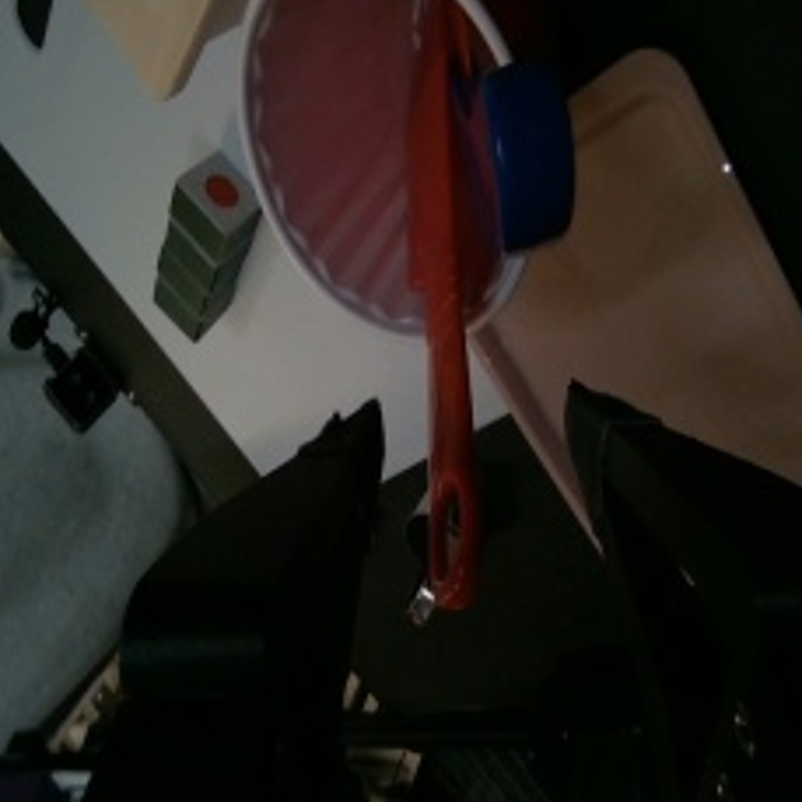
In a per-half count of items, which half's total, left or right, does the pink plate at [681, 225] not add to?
left
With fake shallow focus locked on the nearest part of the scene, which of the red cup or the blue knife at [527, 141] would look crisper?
the blue knife
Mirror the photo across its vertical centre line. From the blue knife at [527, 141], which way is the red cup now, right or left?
right
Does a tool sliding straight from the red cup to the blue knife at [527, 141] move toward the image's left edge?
no
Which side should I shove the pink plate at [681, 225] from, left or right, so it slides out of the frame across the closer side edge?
left
